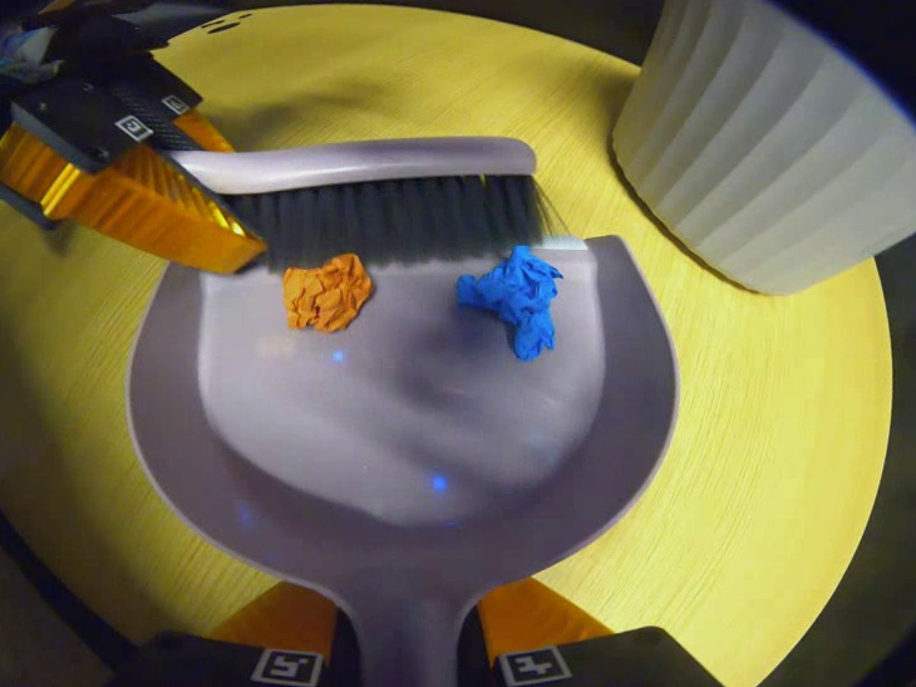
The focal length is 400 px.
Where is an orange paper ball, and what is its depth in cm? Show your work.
Location: (328, 292)
Endpoints: (285, 307), (372, 284)
Size in the image = √((372 − 285)² + (307 − 284)²) = 90 px
True size ≈ 4.1 cm
Depth = focal length × true size / size in the image = 400 × 4.1 / 90 = 18.2 cm
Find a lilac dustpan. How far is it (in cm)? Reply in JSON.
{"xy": [403, 418], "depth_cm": 16.9}
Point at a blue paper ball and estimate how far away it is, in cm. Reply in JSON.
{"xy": [520, 293], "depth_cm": 16.7}
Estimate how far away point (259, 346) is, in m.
0.18
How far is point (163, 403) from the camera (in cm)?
14.3
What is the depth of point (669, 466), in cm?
17.4
